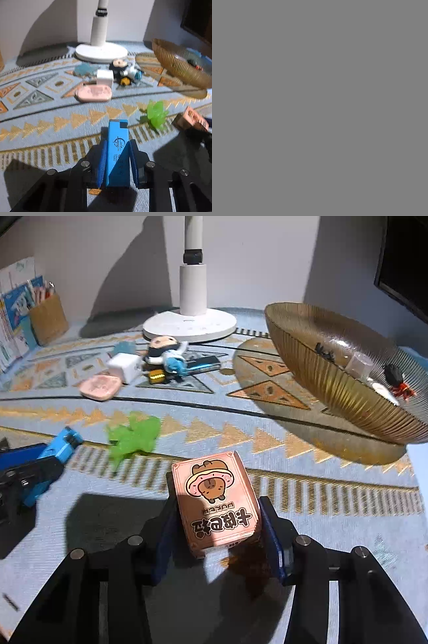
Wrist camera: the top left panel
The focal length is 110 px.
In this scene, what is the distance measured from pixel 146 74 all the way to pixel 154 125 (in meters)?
0.157

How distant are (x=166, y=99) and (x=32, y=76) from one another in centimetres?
30.6

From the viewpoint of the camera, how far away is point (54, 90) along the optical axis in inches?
7.66

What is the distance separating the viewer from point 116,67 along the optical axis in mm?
210

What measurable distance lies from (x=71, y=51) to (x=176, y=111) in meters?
0.335

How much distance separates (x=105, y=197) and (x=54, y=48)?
0.432 metres

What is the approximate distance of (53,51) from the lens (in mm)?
322

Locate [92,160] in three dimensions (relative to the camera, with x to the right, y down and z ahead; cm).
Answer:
(-1.1, 4.1, 7.8)

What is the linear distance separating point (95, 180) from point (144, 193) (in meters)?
0.076

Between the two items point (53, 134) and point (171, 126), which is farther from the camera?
point (171, 126)

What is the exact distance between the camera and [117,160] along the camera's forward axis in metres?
0.101

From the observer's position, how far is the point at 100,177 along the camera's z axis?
6.6cm

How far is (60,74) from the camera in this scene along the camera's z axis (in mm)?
231

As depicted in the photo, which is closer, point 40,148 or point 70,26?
point 40,148

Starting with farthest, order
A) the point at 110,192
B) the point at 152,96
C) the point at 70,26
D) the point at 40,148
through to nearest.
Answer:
the point at 70,26 > the point at 152,96 > the point at 40,148 > the point at 110,192

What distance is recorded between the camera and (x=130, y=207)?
0.264ft

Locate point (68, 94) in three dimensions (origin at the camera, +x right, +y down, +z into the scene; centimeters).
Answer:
(-6.5, -2.0, 18.8)

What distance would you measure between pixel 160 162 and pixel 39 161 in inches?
5.98

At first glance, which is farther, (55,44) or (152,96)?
(55,44)

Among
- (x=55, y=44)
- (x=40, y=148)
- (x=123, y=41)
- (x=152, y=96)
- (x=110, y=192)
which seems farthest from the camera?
(x=123, y=41)

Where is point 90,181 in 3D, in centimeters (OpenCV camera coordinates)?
(-1.1, 4.7, 6.0)

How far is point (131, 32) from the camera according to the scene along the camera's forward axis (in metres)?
0.376

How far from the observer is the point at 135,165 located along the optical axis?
72mm
